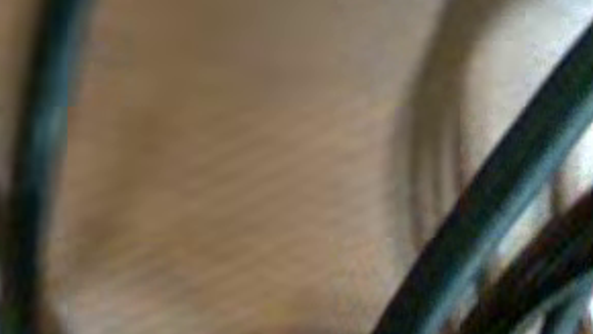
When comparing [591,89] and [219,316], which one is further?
[219,316]

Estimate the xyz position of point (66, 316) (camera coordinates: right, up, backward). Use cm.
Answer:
(-2.9, -1.9, -8.5)

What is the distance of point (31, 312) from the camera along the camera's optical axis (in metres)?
0.08

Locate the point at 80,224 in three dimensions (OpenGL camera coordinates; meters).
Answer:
(-0.026, -0.007, -0.081)

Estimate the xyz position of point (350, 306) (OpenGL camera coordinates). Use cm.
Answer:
(0.8, -1.9, -9.1)

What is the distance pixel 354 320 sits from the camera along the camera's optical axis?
92 mm

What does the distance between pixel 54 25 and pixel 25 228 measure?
0.02 metres

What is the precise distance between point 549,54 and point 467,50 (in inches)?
0.45

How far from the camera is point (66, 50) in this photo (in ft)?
0.24

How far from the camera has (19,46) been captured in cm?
7.4

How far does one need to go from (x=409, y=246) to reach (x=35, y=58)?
52mm

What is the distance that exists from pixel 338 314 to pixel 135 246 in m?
0.03

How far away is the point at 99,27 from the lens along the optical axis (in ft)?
0.24

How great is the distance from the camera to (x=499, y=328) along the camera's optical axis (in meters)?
0.10

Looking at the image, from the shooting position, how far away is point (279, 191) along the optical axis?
8.4 cm

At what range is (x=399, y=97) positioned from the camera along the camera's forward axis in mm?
83

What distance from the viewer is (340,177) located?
0.09 meters

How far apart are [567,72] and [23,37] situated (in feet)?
0.19

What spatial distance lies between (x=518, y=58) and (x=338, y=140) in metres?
0.03
